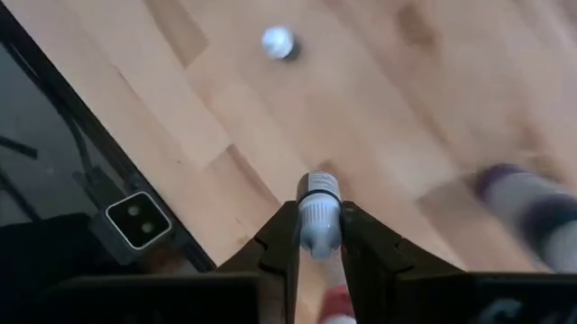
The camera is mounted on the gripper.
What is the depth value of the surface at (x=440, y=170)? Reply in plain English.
The surface at (x=440, y=170) sits 207 mm from the camera.
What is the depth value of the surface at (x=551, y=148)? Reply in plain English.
The surface at (x=551, y=148) sits 187 mm from the camera.
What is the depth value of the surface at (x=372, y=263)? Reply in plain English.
The surface at (x=372, y=263) sits 69 mm from the camera.
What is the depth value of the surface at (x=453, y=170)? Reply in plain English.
The surface at (x=453, y=170) sits 205 mm from the camera.
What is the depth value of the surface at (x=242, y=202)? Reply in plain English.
The surface at (x=242, y=202) sits 253 mm from the camera.
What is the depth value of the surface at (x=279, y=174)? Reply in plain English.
The surface at (x=279, y=174) sits 238 mm from the camera.
